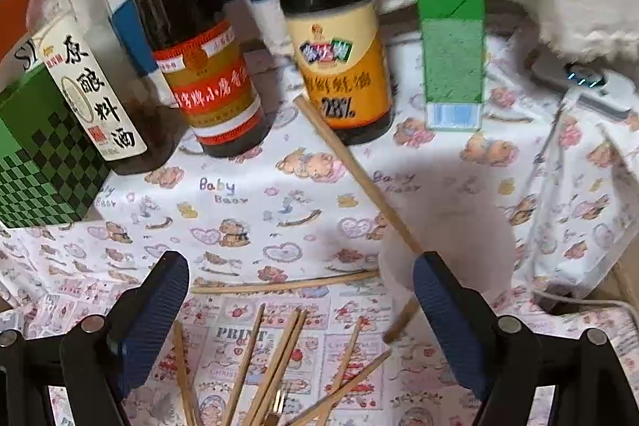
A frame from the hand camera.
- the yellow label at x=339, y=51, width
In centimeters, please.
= 5.4
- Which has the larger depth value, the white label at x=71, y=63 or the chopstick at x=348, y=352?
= chopstick
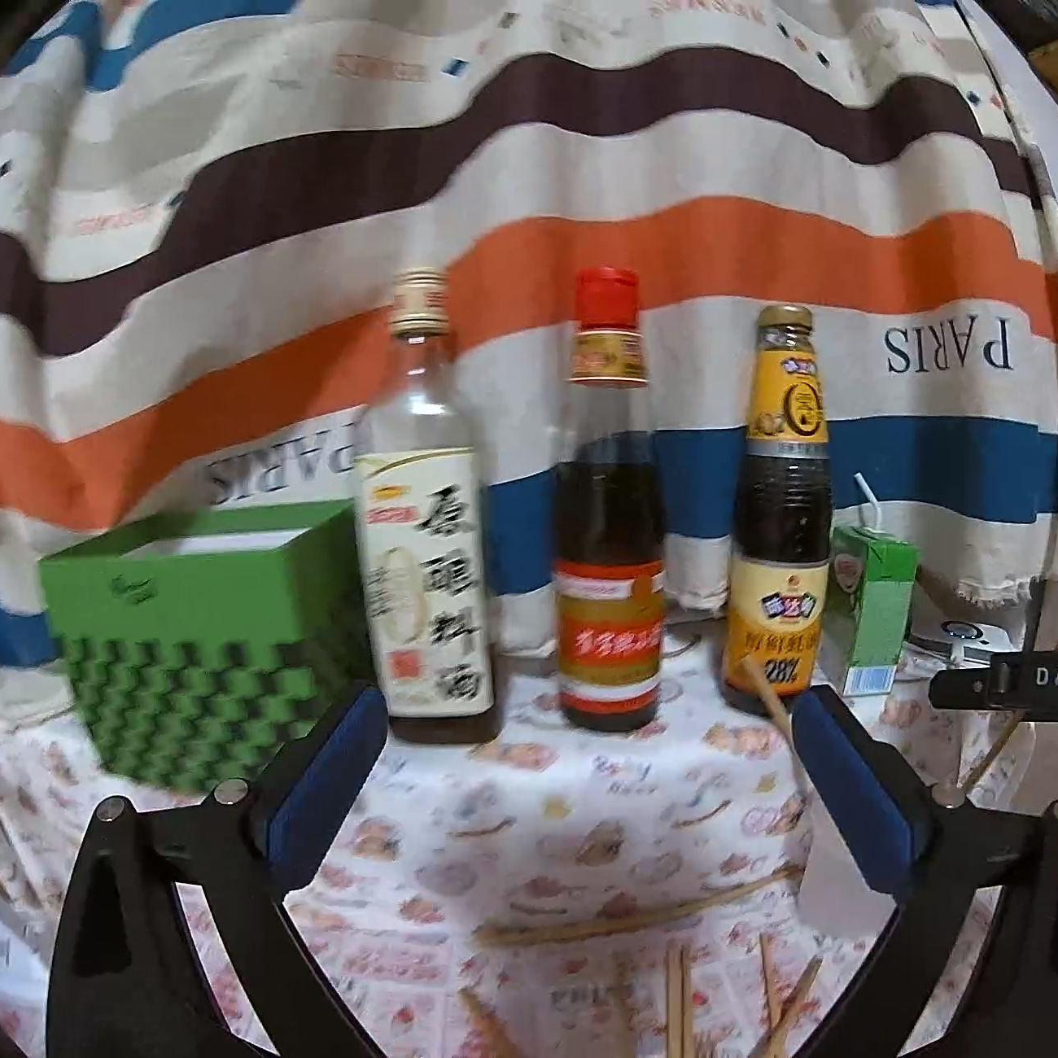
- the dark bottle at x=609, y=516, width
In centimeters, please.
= 5.6
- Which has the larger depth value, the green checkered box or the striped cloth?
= striped cloth
